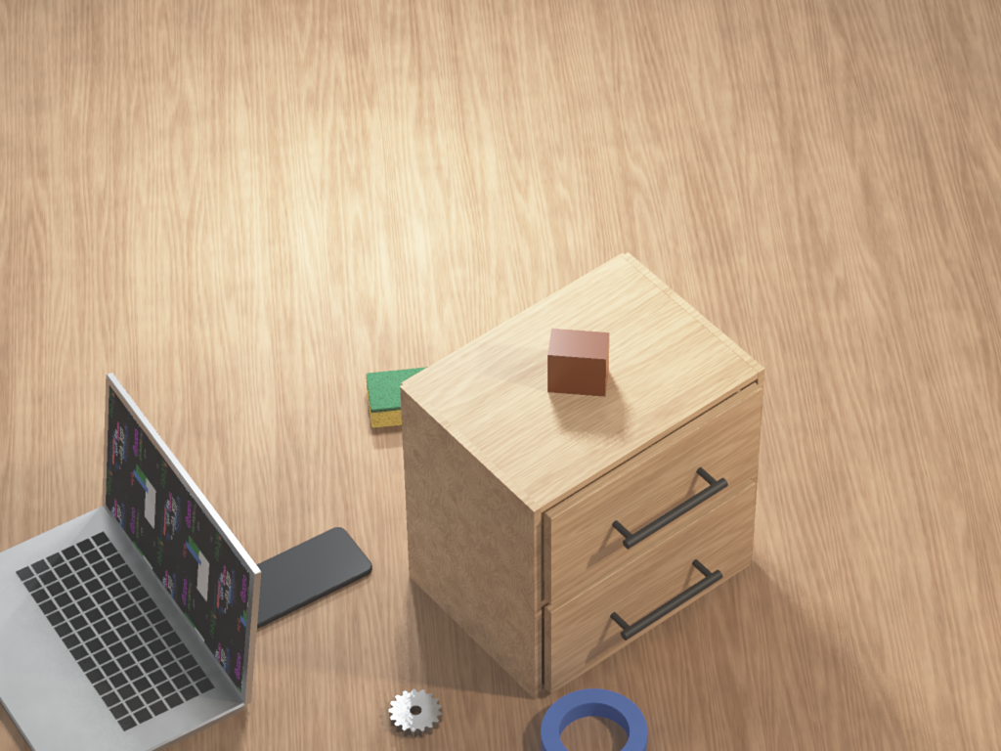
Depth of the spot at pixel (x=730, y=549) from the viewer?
12.3 feet
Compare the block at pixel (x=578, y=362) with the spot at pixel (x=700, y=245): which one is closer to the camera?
the block at pixel (x=578, y=362)
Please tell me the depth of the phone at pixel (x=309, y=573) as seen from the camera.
12.5 feet
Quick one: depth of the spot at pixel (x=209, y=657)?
12.2 feet
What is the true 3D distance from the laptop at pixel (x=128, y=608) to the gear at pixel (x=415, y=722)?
1.2 feet
